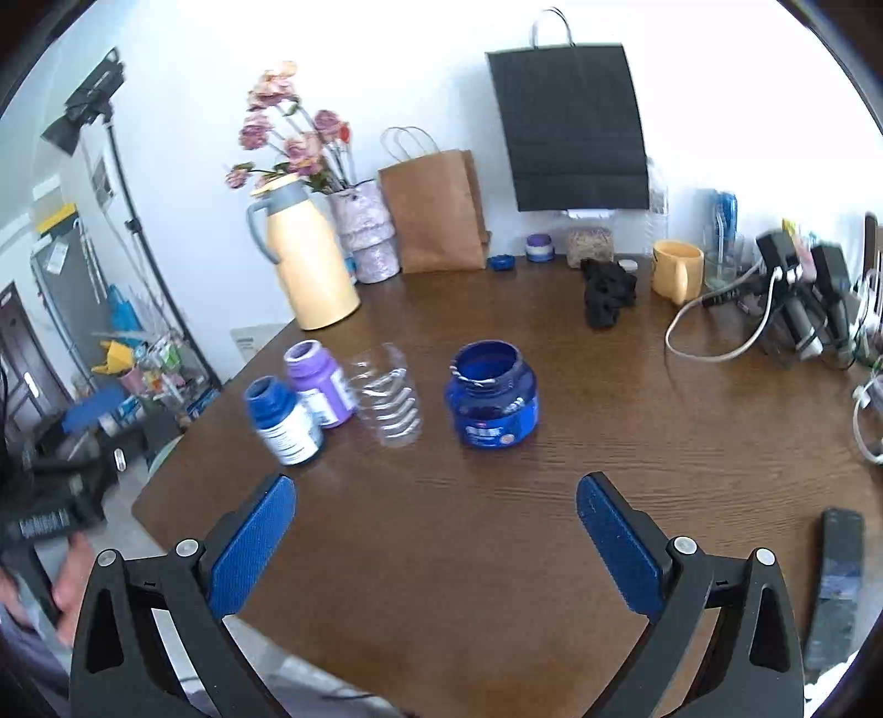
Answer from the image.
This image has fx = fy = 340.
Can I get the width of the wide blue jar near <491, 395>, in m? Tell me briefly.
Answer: Maybe 0.084 m.
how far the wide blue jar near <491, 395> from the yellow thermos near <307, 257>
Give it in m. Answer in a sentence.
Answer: They're about 0.463 m apart.
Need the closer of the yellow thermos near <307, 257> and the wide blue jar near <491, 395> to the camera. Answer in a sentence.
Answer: The closer one is the wide blue jar.
